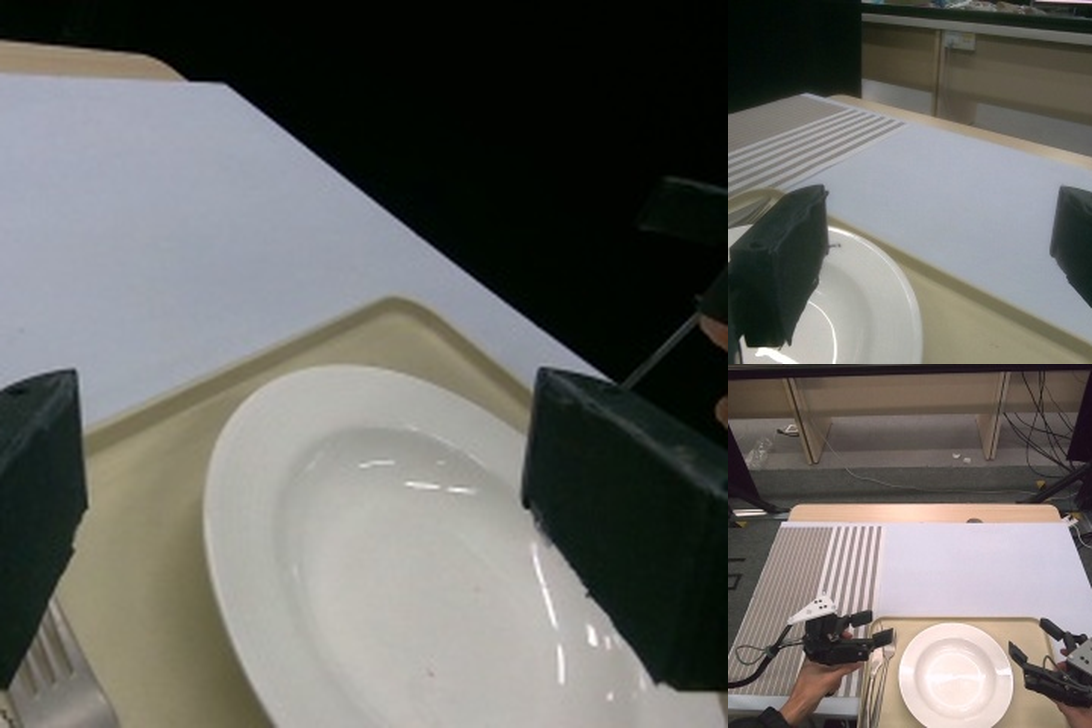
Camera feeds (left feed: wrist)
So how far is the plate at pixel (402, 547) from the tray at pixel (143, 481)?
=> 11.4 cm
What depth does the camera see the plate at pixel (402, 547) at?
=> 28.9 cm
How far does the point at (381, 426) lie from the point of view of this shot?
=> 30.5 cm
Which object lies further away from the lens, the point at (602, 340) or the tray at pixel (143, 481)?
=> the point at (602, 340)
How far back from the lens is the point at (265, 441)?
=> 25.5 cm
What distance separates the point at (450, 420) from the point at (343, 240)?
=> 22.5 cm
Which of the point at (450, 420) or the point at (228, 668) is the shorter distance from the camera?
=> the point at (228, 668)
